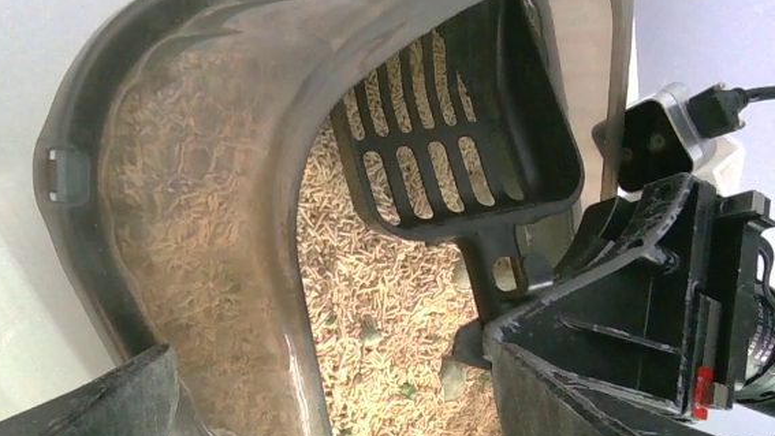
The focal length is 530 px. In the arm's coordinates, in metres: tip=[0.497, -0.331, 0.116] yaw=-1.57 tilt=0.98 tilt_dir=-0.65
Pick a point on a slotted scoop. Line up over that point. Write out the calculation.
Slotted scoop: pixel (479, 146)
Spot straight below the gripper: (188, 313)
Offset right in the image ≈ 0.108 m
Offset up in the image ≈ 0.068 m
Image right, in the arm's axes = (cos(yaw), sin(yaw)) = (cos(-1.57), sin(-1.57)) = (0.001, -1.000)
Image up, in the arm's axes = (-sin(yaw), cos(yaw)) = (1.000, 0.001)
Move = offset right × image right + offset up × image up = 0.108 × (0.001, -1.000) + 0.068 × (1.000, 0.001) = (0.068, -0.108) m
New position = tip + move = (0.497, -0.331) + (0.068, -0.108) = (0.565, -0.439) m
Distance to move = √(0.068² + (-0.108)²) = 0.128 m
Lined up before moving (within 0.02 m)? 0.128 ≥ 0.02, so no
